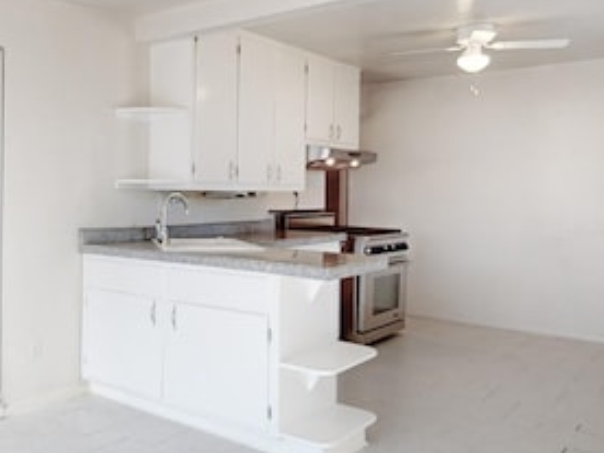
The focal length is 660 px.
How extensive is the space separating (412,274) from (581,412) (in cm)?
263

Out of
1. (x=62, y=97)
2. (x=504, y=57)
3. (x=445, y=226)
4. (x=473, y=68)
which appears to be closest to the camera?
(x=62, y=97)

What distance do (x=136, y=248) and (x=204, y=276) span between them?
61cm

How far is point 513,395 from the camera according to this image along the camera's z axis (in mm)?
4362

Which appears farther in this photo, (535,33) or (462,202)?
(462,202)

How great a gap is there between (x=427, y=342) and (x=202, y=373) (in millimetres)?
2675

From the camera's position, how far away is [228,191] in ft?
14.7

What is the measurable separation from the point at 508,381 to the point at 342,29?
8.13 feet

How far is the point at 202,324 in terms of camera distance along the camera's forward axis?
332cm

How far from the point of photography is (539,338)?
19.4ft

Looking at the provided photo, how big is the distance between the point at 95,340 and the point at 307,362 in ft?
4.36

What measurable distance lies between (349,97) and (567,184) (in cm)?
192

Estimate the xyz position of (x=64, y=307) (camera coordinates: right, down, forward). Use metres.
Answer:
(-1.38, 0.47, 3.67)

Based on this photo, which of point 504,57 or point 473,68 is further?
point 504,57

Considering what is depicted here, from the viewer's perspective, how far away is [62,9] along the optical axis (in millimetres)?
3489

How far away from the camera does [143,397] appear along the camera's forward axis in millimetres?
3599

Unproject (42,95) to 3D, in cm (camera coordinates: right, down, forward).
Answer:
(-144, -73, 342)

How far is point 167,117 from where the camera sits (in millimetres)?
3920

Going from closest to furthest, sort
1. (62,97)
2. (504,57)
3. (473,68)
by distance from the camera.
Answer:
(62,97) < (473,68) < (504,57)

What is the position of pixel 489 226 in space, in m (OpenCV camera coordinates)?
(1.57, -0.02, 6.25)

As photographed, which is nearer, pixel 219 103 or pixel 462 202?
pixel 219 103

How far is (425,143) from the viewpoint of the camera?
649 cm

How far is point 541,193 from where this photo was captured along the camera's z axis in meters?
5.99
